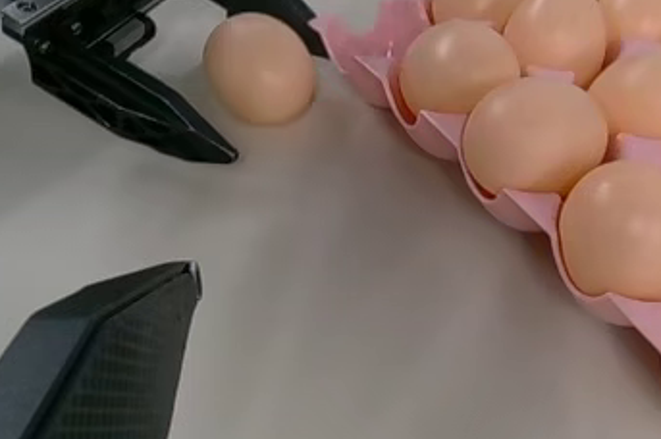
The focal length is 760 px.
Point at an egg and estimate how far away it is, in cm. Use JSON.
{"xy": [536, 133], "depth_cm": 24.0}
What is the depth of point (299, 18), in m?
0.322
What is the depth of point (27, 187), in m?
0.294
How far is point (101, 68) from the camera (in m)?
0.279
